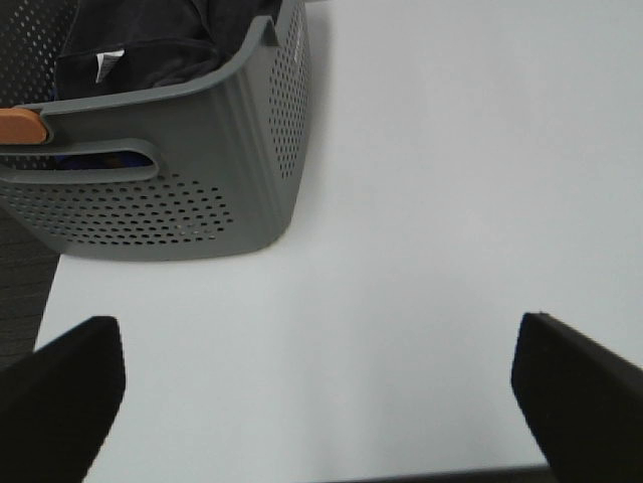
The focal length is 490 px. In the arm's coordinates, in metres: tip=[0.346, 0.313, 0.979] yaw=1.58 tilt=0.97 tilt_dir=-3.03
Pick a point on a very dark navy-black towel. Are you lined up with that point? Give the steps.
Very dark navy-black towel: pixel (166, 36)
Where the gripper would land if lowered vertically: (367, 479)
Gap right in the picture ≈ -0.169 m
Gap up in the picture ≈ 0.376 m
Picture right, in the arm's axes = (cos(yaw), sin(yaw)) = (cos(1.58), sin(1.58)) = (-0.009, 1.000)
Picture up, in the arm's axes = (-sin(yaw), cos(yaw)) = (-1.000, -0.009)
Move = gap right × picture right + gap up × picture up = -0.169 × (-0.009, 1.000) + 0.376 × (-1.000, -0.009) = (-0.374, -0.172) m
Target = tip + move = (0.346, 0.313) + (-0.374, -0.172) = (-0.028, 0.141) m
Distance to move = √((-0.374)² + (-0.172)²) = 0.412 m
Lined up (within 0.02 m)? 0.412 ≥ 0.02, so no
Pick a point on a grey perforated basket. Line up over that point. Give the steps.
Grey perforated basket: pixel (191, 171)
Where the gripper would land if lowered vertically: (367, 479)
Gap right in the picture ≈ -0.101 m
Gap up in the picture ≈ 0.172 m
Picture right, in the arm's axes = (cos(yaw), sin(yaw)) = (cos(1.58), sin(1.58)) = (-0.009, 1.000)
Picture up, in the arm's axes = (-sin(yaw), cos(yaw)) = (-1.000, -0.009)
Move = gap right × picture right + gap up × picture up = -0.101 × (-0.009, 1.000) + 0.172 × (-1.000, -0.009) = (-0.171, -0.103) m
Target = tip + move = (0.346, 0.313) + (-0.171, -0.103) = (0.175, 0.210) m
Distance to move = √((-0.171)² + (-0.103)²) = 0.200 m
Lined up before moving (within 0.02 m)? 0.200 ≥ 0.02, so no
